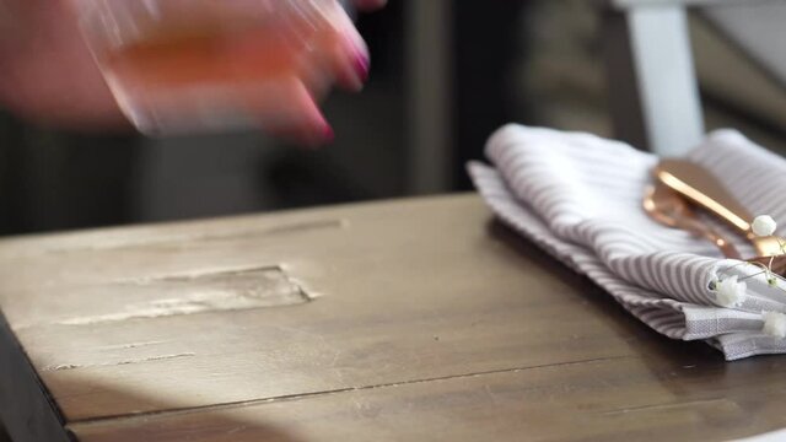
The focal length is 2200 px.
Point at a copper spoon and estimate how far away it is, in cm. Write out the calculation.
Pixel: (682, 217)
Edge pixels: (645, 190), (741, 258)
Size in the image = √((741 − 645)² + (258 − 190)²) = 118 px
Real size ≈ 6.0 cm
Distance from the camera = focal length × real size / size in the image = 2200 × 6.0 / 118 = 111.9 cm
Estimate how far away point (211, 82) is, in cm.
86.0
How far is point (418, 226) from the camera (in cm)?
119.5
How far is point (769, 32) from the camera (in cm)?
140.1
